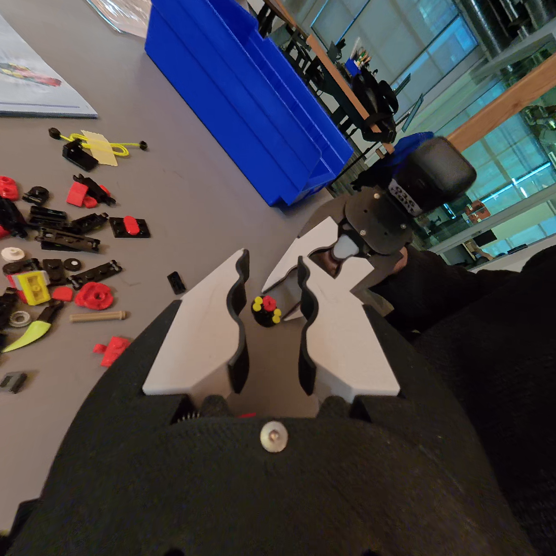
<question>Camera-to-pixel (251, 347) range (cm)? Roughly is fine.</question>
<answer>Around 20 cm.</answer>
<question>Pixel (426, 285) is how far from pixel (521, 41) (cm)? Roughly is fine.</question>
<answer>Around 573 cm.</answer>
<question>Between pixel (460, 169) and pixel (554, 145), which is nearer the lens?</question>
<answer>It's pixel (460, 169).</answer>
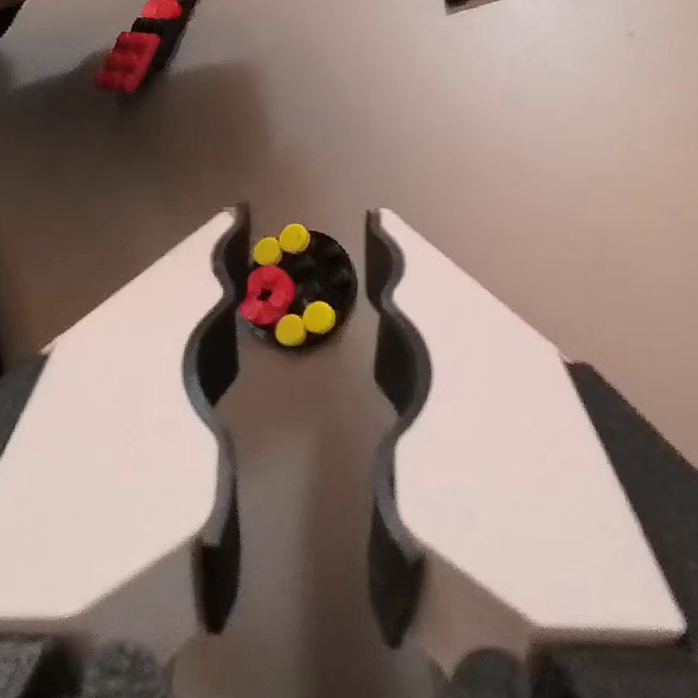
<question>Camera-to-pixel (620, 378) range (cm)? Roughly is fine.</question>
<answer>Around 16 cm.</answer>
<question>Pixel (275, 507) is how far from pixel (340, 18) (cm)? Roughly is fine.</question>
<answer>Around 14 cm.</answer>
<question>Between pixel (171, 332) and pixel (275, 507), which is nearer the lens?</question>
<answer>It's pixel (171, 332).</answer>
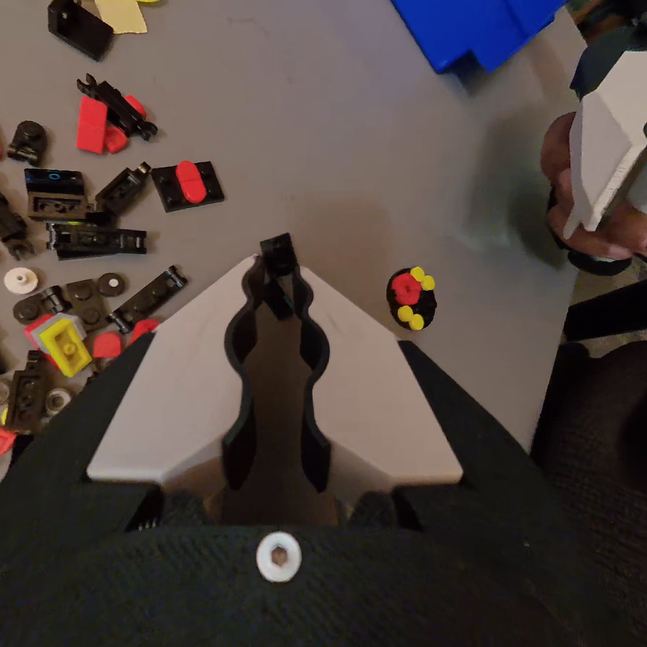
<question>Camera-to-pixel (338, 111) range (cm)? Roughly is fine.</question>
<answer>Around 19 cm.</answer>
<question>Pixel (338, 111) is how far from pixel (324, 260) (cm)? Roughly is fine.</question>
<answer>Around 8 cm.</answer>
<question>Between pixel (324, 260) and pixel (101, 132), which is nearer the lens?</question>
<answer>It's pixel (101, 132).</answer>
